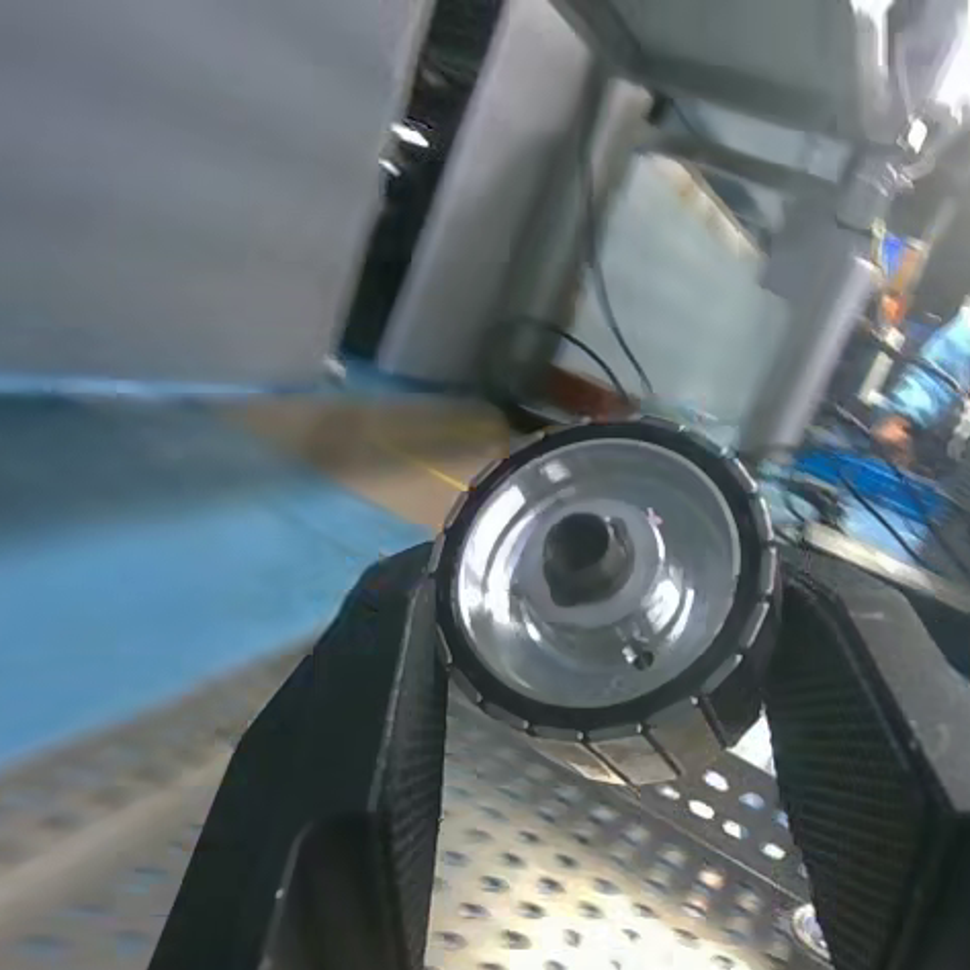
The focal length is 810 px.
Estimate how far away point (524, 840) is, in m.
0.278
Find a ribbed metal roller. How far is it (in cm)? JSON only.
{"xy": [606, 557], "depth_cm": 9.2}
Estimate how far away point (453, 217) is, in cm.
83.7
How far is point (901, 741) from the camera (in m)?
0.063
